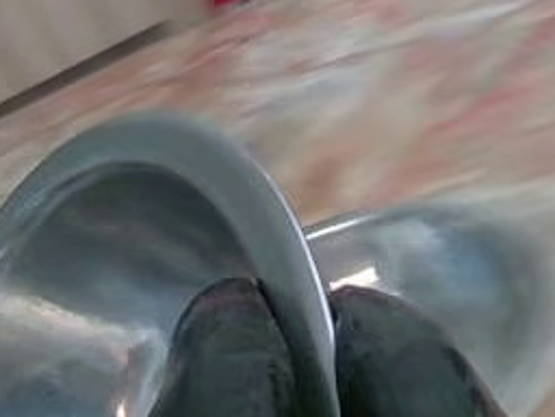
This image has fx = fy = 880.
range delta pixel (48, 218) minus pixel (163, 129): 1.2 inches
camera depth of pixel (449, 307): 13.7 inches
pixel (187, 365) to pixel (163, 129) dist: 2.4 inches
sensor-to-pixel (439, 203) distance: 18.2 inches
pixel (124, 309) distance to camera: 6.3 inches
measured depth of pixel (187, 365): 3.0 inches
